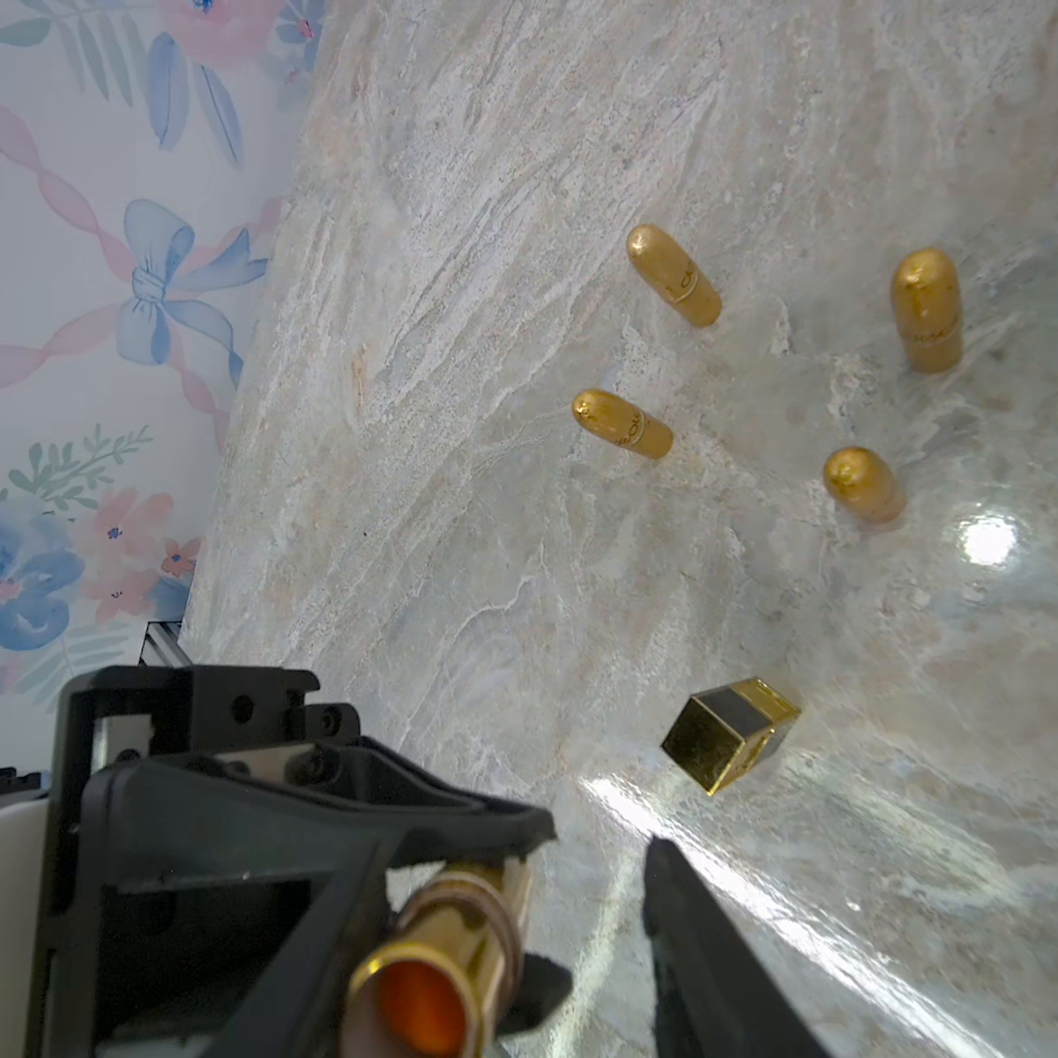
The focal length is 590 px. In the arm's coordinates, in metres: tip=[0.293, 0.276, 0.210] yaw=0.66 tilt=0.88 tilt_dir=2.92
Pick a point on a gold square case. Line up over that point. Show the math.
Gold square case: at (730, 733)
Where the gripper would land: (526, 867)
Error right in the picture: about -0.009 m (as if seen from straight overhead; perspective puts the point's pixel right of the landing spot)
Error up in the picture: about 0.005 m
Picture right, in the arm's axes = (cos(yaw), sin(yaw)) = (cos(0.66), sin(0.66)) = (0.790, 0.613)
Picture up, in the arm's axes = (-sin(yaw), cos(yaw)) = (-0.613, 0.790)
Move = error right * picture right + error up * picture up = -0.009 * (0.790, 0.613) + 0.005 * (-0.613, 0.790) = (-0.010, -0.002) m
Goal = tip + move = (0.293, 0.276) + (-0.010, -0.002) = (0.283, 0.274) m
Distance to move = sqrt((-0.010)^2 + (-0.002)^2) = 0.010 m
Lined up before the move (within 0.02 m)? 0.010 < 0.02, so yes
